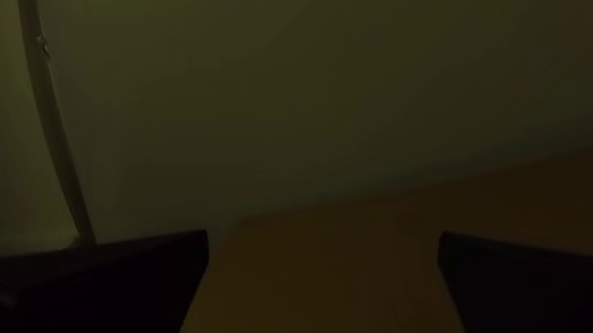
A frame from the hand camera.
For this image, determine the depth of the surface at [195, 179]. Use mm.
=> 644 millimeters
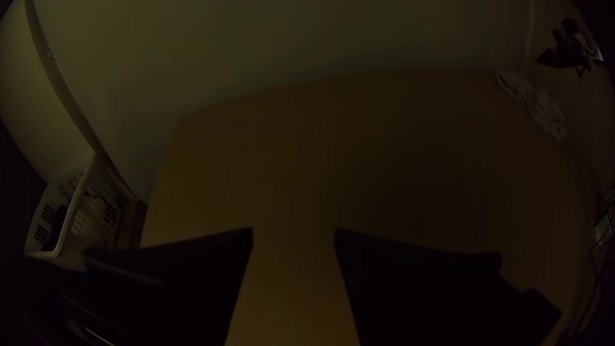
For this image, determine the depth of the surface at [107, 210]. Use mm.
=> 636 millimeters
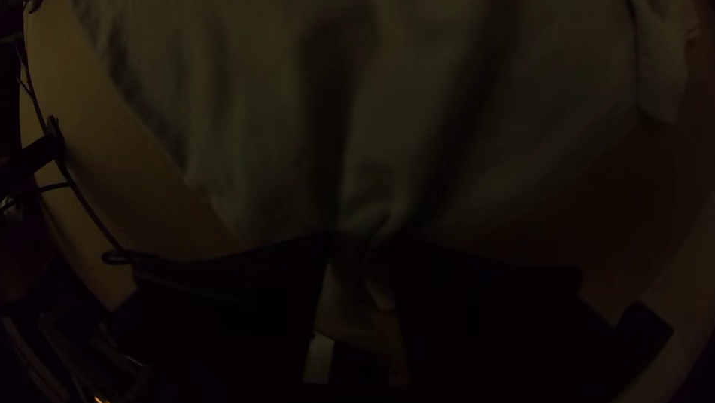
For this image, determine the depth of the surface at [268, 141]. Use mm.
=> 83 millimeters
